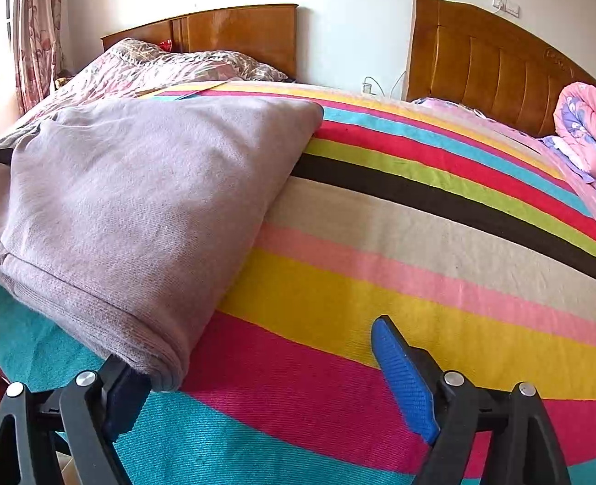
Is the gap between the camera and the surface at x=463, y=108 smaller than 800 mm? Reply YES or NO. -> NO
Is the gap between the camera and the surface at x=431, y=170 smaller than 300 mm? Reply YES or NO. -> YES
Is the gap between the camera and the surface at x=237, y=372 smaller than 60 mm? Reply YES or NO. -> NO
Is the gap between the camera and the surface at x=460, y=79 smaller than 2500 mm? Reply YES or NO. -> YES
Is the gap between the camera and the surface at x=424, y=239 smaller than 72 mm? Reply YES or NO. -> NO
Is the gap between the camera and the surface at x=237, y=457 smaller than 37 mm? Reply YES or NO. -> NO
